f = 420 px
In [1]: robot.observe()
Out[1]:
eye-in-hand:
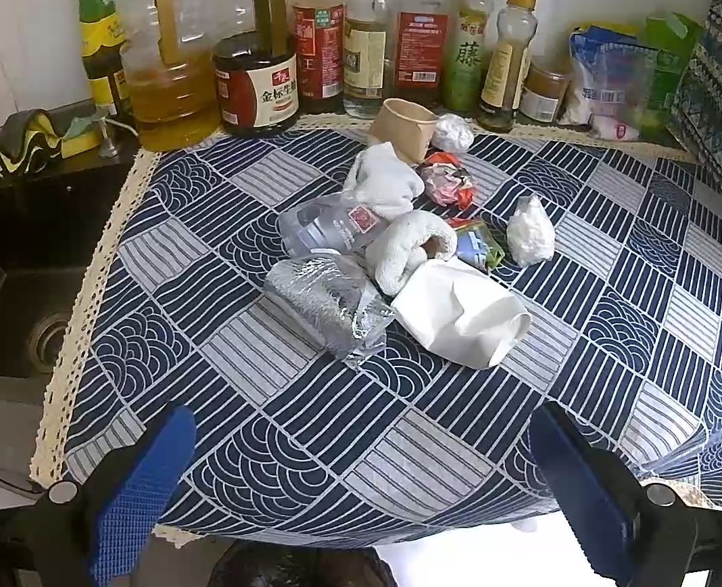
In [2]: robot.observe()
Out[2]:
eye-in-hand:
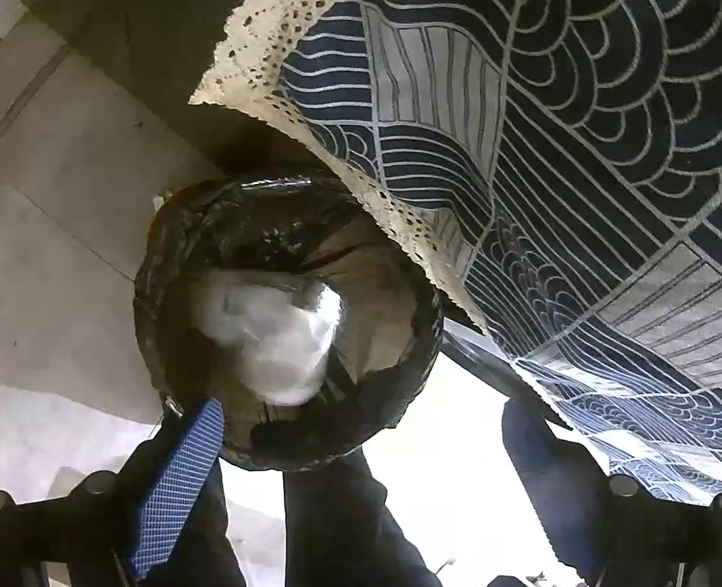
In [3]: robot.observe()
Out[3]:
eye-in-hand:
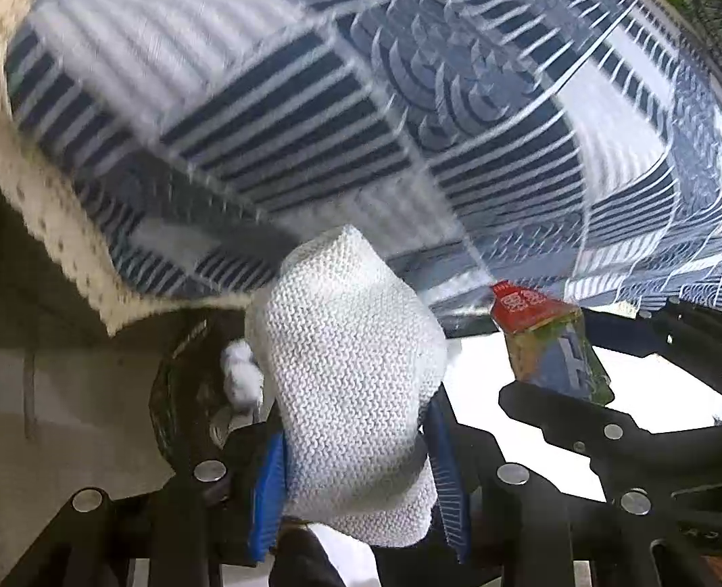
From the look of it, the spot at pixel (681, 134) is 8.8 inches from the camera.
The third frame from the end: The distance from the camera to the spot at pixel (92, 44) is 14.8 inches.
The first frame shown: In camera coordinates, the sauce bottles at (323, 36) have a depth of 16.8 inches.
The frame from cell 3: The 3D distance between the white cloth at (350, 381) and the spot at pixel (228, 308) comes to 12.6 inches.
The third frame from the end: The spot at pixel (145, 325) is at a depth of 12.6 inches.
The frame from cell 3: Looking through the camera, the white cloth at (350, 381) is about 3.9 inches away.
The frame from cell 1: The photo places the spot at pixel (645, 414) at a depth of 11.2 inches.
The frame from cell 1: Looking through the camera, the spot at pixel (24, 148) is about 17.3 inches away.
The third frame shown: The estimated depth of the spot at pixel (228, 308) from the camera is 15.5 inches.
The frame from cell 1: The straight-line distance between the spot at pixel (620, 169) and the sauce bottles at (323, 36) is 17.0 inches.
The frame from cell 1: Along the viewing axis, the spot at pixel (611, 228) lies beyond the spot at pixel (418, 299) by 4.5 inches.
